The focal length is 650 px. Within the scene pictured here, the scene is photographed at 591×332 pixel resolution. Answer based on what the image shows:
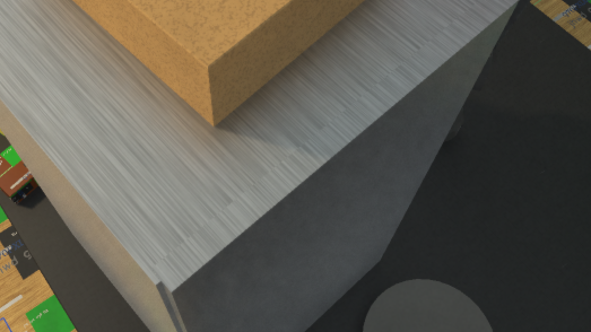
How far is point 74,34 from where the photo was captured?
390 mm

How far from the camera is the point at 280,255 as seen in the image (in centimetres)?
44.0

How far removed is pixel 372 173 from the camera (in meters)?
0.47

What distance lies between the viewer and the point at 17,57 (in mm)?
380

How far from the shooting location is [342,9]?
395 mm

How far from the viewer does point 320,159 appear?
1.181 feet

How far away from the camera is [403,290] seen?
0.85m

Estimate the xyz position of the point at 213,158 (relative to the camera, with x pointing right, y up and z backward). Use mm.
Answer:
(-46, 4, -357)

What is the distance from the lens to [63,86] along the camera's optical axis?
372mm

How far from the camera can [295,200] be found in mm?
369

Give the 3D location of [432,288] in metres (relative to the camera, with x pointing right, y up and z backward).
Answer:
(0.174, -0.157, -0.856)

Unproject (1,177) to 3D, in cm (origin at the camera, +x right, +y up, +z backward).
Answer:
(-40.7, -1.7, -87.1)
